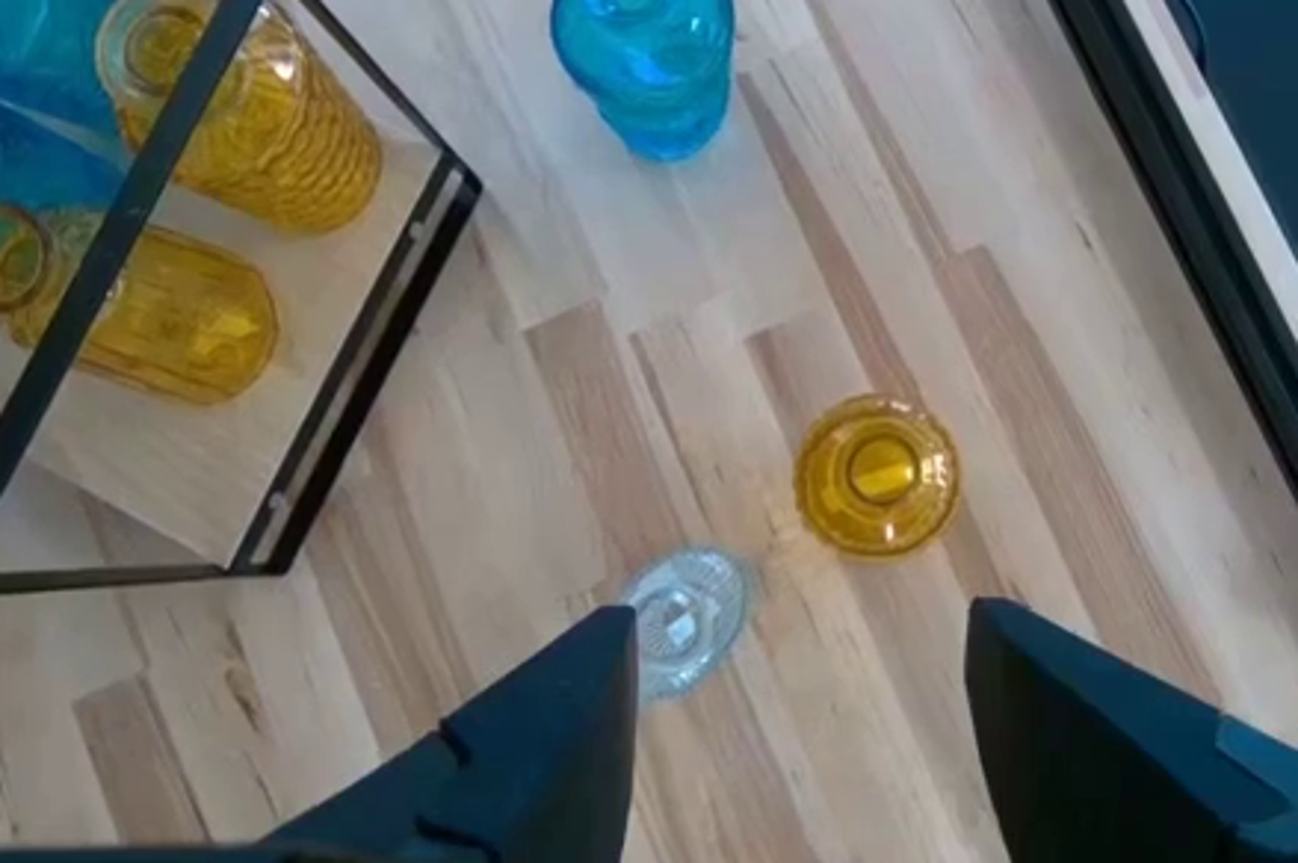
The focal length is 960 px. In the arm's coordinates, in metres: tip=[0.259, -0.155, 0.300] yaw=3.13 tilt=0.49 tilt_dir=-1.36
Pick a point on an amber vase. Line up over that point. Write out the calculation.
Amber vase: pixel (873, 480)
Going straight down, the gripper lands at: (819, 604)
Gap right in the picture ≈ 0.019 m
Gap up in the picture ≈ 0.043 m
Picture right, in the arm's axes = (cos(yaw), sin(yaw)) = (cos(3.13), sin(3.13)) = (-1.000, 0.012)
Picture up, in the arm's axes = (-sin(yaw), cos(yaw)) = (-0.012, -1.000)
Move = gap right × picture right + gap up × picture up = 0.019 × (-1.000, 0.012) + 0.043 × (-0.012, -1.000) = (-0.020, -0.043) m
Goal = tip + move = (0.259, -0.155) + (-0.020, -0.043) = (0.239, -0.198) m
Distance to move = √((-0.020)² + (-0.043)²) = 0.047 m
Lined up before moving (within 0.02 m)? 0.047 ≥ 0.02, so no
